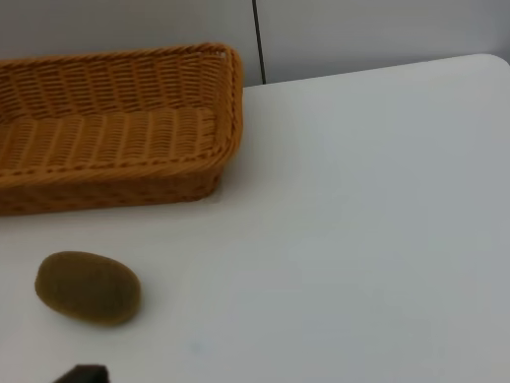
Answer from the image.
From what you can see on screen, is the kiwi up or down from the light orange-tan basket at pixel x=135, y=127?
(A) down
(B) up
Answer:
(A)
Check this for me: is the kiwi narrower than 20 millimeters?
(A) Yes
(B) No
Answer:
(B)
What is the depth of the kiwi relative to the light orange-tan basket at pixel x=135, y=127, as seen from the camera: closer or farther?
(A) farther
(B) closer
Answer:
(B)
